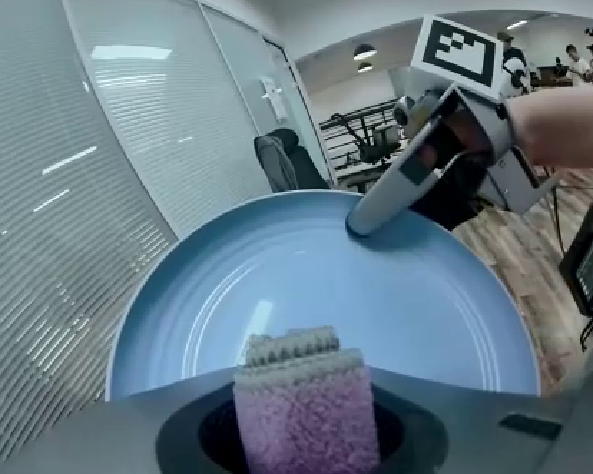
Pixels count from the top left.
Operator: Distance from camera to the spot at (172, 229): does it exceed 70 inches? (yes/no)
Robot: No.
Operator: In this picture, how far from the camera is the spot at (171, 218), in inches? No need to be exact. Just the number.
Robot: 33
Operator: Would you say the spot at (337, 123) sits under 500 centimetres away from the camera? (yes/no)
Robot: Yes.
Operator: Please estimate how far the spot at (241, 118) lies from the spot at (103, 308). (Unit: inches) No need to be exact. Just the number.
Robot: 57
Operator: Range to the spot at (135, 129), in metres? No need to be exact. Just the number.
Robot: 0.72
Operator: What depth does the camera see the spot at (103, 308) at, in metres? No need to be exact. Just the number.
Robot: 0.54
